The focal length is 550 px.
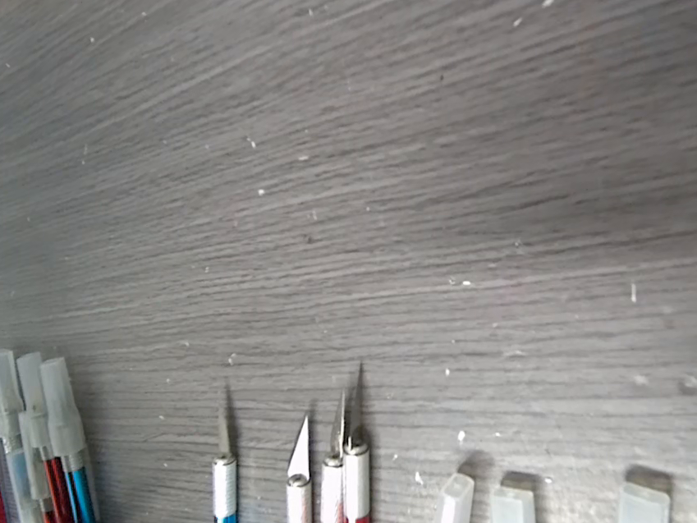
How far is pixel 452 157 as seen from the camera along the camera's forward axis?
5.65 inches

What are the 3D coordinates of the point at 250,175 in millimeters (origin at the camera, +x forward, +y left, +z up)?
(196, 30, 27)

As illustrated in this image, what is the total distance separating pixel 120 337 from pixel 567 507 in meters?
0.203

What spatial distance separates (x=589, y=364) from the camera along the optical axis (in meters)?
0.126

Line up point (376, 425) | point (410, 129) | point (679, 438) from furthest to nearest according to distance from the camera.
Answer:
point (376, 425)
point (410, 129)
point (679, 438)

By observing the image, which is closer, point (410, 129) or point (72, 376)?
point (410, 129)

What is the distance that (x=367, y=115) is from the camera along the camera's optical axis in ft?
0.524

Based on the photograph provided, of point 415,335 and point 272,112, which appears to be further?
point 272,112

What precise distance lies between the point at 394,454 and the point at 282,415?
0.049m

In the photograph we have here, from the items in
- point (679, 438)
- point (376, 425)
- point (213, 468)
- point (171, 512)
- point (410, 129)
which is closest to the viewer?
point (679, 438)

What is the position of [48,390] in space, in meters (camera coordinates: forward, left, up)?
(0.301, 0.136, -0.057)

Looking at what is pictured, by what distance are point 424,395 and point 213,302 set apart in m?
0.094

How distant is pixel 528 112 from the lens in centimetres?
12.8

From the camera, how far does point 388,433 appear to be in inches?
6.85

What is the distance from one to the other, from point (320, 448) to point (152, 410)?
9.8cm

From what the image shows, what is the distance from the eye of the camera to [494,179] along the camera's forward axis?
13.6 centimetres

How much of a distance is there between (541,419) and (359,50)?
0.349 feet

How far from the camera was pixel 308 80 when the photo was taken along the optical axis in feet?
0.565

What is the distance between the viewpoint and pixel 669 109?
0.348 ft

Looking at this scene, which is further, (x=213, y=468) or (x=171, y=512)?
(x=171, y=512)

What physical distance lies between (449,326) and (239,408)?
0.339ft

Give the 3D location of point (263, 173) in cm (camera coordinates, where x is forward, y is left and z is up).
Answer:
(19.1, 2.5, 2.7)

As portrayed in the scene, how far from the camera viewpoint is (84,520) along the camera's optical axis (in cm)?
29.3
